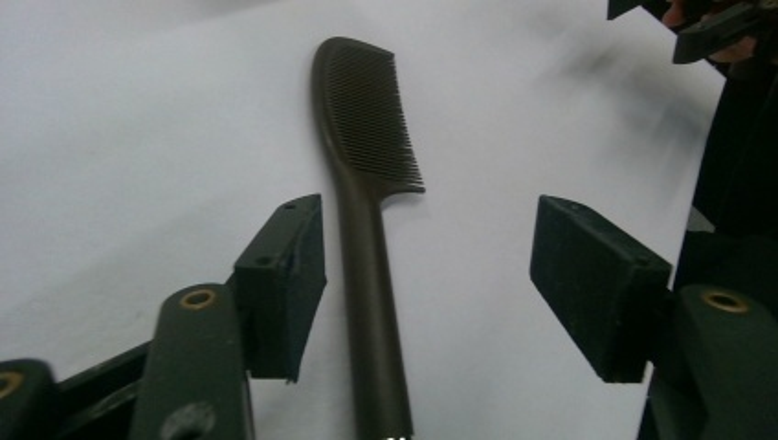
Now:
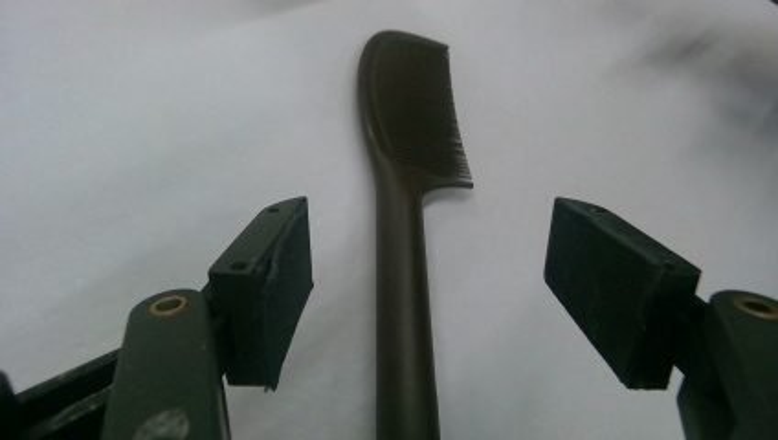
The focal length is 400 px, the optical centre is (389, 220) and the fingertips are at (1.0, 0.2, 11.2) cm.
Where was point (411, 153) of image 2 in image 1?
[367, 160]
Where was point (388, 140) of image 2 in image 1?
[344, 147]
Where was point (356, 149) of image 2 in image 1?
[314, 156]
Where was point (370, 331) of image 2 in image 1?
[341, 332]
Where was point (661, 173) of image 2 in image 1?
[581, 173]
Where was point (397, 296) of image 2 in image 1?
[365, 299]
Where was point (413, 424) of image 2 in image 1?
[389, 413]
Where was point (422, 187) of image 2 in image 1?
[380, 194]
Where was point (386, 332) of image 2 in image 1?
[357, 333]
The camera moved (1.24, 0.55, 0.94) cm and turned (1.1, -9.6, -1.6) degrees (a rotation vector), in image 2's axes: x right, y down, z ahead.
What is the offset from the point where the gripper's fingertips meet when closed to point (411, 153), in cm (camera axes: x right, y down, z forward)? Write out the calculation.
Match in image 1: (367, 160)
Lens distortion: small
With the camera's turn undone = (367, 160) rotated by (-1.1, 9.6, 1.6) degrees = (436, 168)
Disparity in x = 436 − 411 = 25 px
Pixels from centre = 436 − 389 = 47 px
Depth = (focal length × move right − pixels from centre × move ahead) / disparity = (400 × 1.24 − 47 × 0.94) / 25 = (496 − 44.18) / 25 = 451.82 / 25 = 18.1 cm
Right of the camera = (x − centre x) × depth / focal length = (411 − 389) × 18.1 / 400 = 1.0 cm
Down from the camera = (y − centre y) × depth / focal length = (153 − 220) × 18.1 / 400 = -3.0 cm
From the fingertips = (right, down, depth) − fingertips = (1.0, -3.0, 18.1) − (1.0, 0.2, 11.2) = (0.0, -3.2, 6.9) cm
Between the fingers? no
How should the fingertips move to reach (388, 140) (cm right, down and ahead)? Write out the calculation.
Match in image 1: (344, 147)
Lens distortion: small
With the camera's turn undone = (344, 147) rotated by (-1.1, 9.6, 1.6) degrees = (413, 155)
Disparity in x = 413 − 388 = 25 px
Pixels from centre = 413 − 389 = 24 px
Depth = (focal length × move right − pixels from centre × move ahead) / disparity = (400 × 1.24 − 24 × 0.94) / 25 = (496 − 22.56) / 25 = 473.44 / 25 = 18.9 cm
Right of the camera = (x − centre x) × depth / focal length = (388 − 389) × 18.9 / 400 = 0.0 cm
Down from the camera = (y − centre y) × depth / focal length = (140 − 220) × 18.9 / 400 = -3.8 cm
From the fingertips = (right, down, depth) − fingertips = (0.0, -3.8, 18.9) − (1.0, 0.2, 11.2) = (-1.0, -4.0, 7.7) cm
Between the fingers? no
